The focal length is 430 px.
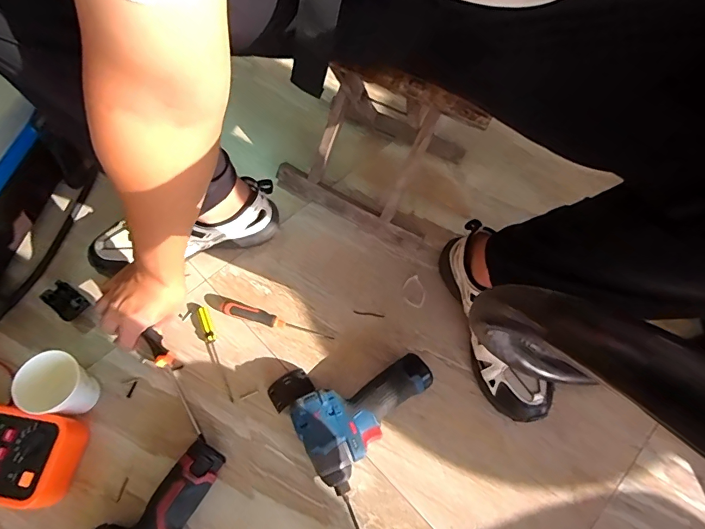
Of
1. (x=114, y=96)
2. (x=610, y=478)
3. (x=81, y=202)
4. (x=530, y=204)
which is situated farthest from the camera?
(x=530, y=204)

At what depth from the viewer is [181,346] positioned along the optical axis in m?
0.607

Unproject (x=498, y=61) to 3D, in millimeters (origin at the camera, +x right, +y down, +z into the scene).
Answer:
(128, -179, 393)

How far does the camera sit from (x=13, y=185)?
607 millimetres

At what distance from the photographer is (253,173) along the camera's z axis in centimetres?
74.9

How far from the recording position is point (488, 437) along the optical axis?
0.594m

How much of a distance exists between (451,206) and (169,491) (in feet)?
1.954

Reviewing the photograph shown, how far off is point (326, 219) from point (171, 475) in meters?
0.434

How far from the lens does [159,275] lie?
46.1 cm

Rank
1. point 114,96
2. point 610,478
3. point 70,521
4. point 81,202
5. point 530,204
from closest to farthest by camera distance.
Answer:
1. point 114,96
2. point 70,521
3. point 610,478
4. point 81,202
5. point 530,204

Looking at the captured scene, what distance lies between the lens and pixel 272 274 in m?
0.676

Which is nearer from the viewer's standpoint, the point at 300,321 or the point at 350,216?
the point at 300,321

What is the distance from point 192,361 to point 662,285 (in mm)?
547

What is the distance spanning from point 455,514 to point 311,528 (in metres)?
0.182

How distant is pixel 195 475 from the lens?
0.495 meters

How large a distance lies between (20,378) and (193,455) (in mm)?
219

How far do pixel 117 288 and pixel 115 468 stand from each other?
234 mm

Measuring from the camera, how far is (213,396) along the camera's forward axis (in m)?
0.580

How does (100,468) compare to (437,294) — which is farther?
(437,294)

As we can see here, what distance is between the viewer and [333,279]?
68.4 centimetres

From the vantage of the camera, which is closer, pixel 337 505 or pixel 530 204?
pixel 337 505

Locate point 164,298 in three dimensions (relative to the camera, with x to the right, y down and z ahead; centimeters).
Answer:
(-21.8, 3.9, 49.1)

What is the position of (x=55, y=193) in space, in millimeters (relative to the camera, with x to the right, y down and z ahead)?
(-488, -116, 694)
